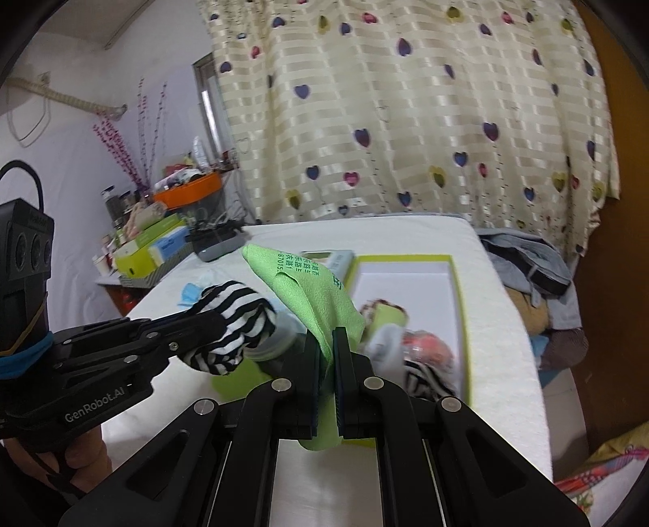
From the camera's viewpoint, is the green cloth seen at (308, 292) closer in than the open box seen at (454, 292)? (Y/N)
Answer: Y
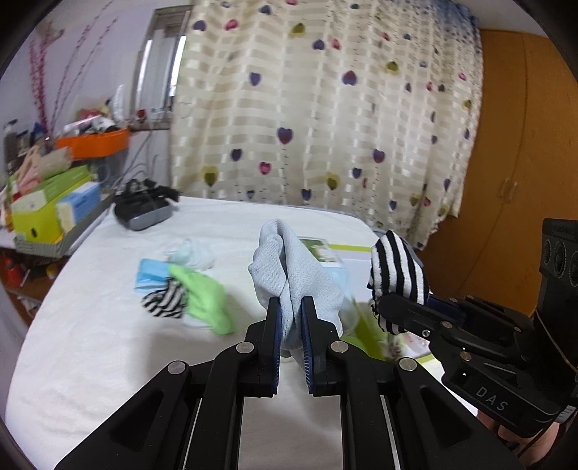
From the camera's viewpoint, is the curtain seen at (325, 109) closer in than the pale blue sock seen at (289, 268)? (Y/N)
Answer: N
